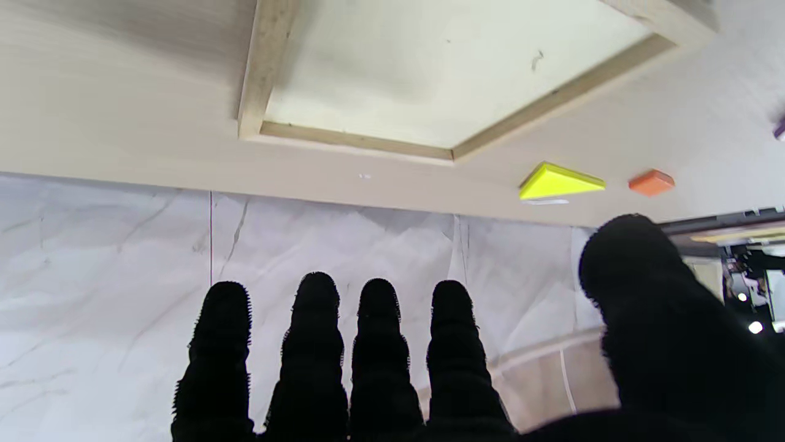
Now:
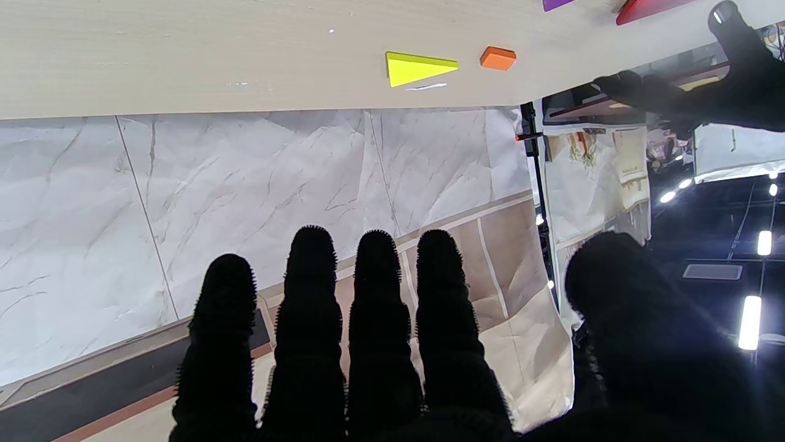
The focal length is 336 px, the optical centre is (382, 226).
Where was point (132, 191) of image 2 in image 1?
[204, 275]
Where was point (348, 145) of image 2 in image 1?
[435, 250]
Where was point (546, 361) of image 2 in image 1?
out of view
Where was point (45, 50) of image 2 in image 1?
[179, 111]
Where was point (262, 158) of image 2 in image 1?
[347, 254]
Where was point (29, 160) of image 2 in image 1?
[108, 226]
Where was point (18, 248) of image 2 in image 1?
[57, 328]
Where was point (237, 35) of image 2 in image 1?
[404, 124]
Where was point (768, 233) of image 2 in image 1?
out of view
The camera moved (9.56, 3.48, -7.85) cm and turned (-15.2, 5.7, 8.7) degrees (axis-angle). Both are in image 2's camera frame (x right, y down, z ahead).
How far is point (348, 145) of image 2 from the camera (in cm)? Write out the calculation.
Match in image 1: (435, 250)
Lens distortion: small
Without the rotation = (435, 250) rotated by (15.2, -5.7, -8.7) degrees = (398, 155)
Disparity in x = 398 − 348 = 50 px
Pixels from centre = 398 − 382 = 16 px
Depth = (focal length × move right − pixels from centre × move ahead) / disparity = (336 × 9.56 − 16 × (-7.85)) / 50 = (3212.16 − (-125.6)) / 50 = 3337.76 / 50 = 66.8 cm
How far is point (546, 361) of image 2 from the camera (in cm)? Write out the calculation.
Match in image 1: out of view, so can't triangulate
Depth by eye ≈ 111.6 cm
